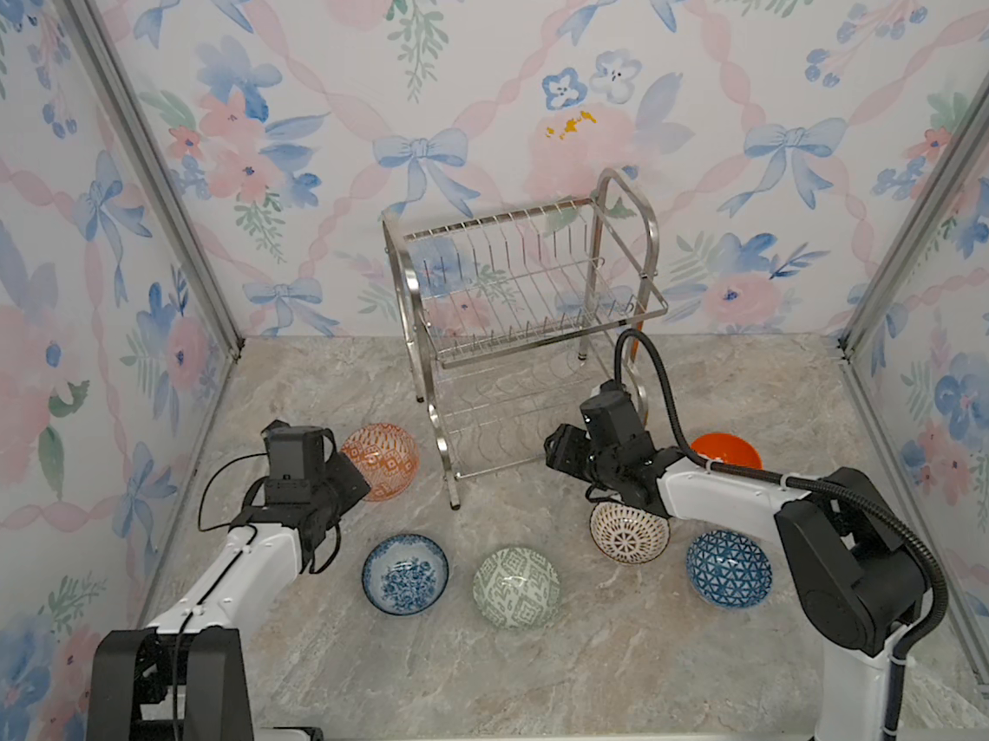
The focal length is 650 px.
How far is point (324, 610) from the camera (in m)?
0.90
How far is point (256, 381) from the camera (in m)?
1.17
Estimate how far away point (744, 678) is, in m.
0.85
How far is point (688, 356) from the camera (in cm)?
120.6
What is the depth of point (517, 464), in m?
0.96
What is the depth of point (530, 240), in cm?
112.9
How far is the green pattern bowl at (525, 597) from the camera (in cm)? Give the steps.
Edges: (525, 555), (525, 639)
Actual size ~ 11.1 cm
Size in pixels = 639 - 555 = 84 px
Distance from the camera = focal length * actual size / size in pixels = 650 * 11.1 / 84 = 85.9 cm
